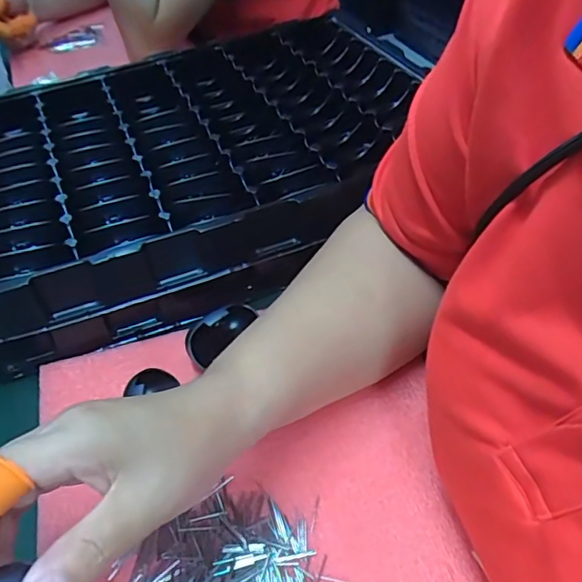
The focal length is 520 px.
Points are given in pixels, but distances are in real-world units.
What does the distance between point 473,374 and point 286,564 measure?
14.2cm

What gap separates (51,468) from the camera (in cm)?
20.0

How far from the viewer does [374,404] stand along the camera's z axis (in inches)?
13.60

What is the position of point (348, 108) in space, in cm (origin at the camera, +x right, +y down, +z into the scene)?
(5.6, -18.1, 52.7)

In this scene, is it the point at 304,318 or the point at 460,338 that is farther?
the point at 304,318

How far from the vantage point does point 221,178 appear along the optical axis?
1.447 feet

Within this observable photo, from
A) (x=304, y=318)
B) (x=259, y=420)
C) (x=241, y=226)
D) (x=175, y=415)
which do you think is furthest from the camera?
(x=241, y=226)

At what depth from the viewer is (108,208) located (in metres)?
0.411

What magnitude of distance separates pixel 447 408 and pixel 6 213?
14.27 inches

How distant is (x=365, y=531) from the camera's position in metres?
0.288

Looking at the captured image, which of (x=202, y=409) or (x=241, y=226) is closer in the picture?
(x=202, y=409)

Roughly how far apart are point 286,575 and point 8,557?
0.135m

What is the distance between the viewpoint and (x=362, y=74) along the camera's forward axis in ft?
1.964

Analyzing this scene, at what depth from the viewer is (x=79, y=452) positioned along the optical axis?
8.06 inches

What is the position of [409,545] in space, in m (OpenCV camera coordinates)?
(0.064, 0.137, 0.282)

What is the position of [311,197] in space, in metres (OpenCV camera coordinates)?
(0.015, -0.070, 0.397)

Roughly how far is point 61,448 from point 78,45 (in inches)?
32.56

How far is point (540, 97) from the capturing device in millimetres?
201

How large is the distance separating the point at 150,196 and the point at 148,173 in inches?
1.35

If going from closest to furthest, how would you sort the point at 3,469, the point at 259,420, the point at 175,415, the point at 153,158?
the point at 3,469 → the point at 175,415 → the point at 259,420 → the point at 153,158

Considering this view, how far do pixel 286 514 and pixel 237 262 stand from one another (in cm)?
18.5

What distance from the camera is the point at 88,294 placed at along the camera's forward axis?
1.198 feet
